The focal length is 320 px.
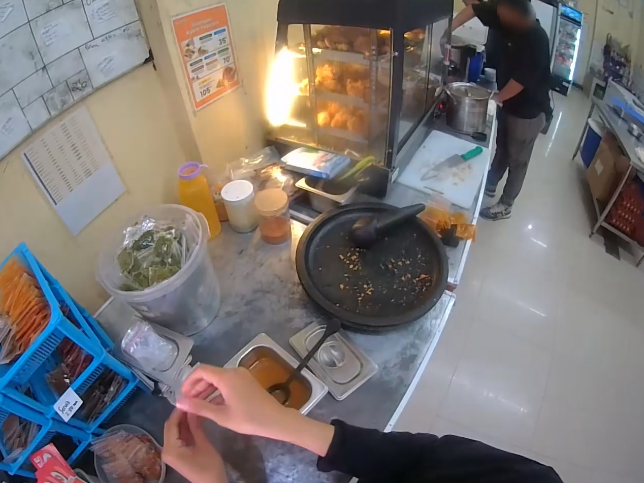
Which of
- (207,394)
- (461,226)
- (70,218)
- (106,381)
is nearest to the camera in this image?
(207,394)

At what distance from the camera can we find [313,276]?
73.8 cm

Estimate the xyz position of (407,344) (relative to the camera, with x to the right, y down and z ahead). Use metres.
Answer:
(0.199, 0.232, 0.670)

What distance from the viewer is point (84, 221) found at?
672 mm

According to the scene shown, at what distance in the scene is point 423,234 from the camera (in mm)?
812

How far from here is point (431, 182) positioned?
1.043 m

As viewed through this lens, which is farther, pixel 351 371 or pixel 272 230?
pixel 272 230

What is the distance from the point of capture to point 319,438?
317mm

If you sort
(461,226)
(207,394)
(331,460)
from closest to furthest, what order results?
(331,460) → (207,394) → (461,226)

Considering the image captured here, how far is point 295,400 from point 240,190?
0.558m

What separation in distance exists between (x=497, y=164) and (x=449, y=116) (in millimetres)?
879

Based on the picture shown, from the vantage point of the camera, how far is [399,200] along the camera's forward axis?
100.3 cm

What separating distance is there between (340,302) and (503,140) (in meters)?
1.759

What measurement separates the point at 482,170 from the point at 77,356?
1.348 metres

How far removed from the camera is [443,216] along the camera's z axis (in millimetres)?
855

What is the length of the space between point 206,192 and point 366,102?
0.517 metres

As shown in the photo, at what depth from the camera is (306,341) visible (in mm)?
663

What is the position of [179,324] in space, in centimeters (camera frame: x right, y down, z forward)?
(-32.3, 19.0, 64.6)

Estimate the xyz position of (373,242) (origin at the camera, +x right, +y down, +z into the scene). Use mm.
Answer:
(135, 2, 827)

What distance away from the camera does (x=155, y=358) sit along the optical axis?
54.4cm

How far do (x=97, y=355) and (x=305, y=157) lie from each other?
78.6cm

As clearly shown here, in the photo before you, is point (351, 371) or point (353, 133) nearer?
point (351, 371)

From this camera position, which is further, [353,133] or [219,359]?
[353,133]
